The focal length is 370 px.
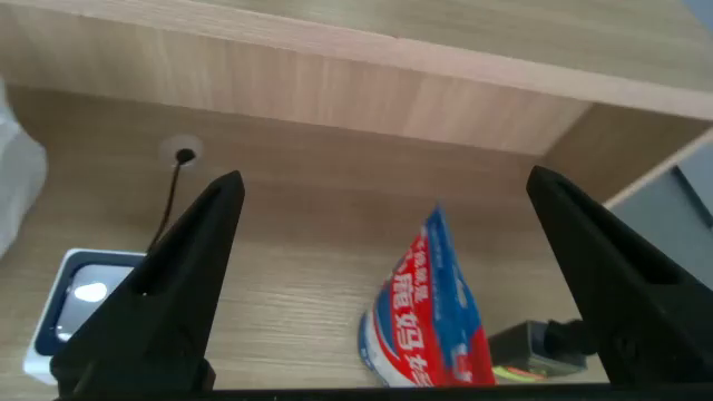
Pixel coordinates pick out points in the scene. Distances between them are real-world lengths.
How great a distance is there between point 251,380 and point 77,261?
0.665 feet

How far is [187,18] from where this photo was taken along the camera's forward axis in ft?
0.781

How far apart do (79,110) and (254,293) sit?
0.368 meters

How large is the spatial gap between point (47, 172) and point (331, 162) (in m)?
0.363

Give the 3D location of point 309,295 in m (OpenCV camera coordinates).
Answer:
(-0.053, 0.116, 0.434)

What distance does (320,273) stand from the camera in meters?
0.452

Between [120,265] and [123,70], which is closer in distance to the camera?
[120,265]

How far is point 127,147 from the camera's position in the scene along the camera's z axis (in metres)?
0.488

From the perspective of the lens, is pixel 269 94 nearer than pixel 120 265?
No

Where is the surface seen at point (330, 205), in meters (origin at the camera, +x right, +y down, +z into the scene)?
(-0.033, 0.009, 0.508)

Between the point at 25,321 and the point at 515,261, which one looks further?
the point at 515,261

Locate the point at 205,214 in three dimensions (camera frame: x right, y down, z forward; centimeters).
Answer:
(-4.0, 0.4, 9.8)

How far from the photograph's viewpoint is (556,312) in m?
0.487

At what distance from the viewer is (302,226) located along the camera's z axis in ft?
1.580

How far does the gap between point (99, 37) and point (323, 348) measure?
0.478 meters

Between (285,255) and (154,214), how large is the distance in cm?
16.9

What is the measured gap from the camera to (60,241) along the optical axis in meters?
0.405

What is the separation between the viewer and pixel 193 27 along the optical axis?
0.241 meters

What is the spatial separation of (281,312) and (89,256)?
0.649 feet

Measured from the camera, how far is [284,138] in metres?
0.553

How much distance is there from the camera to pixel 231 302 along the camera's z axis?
1.348 feet
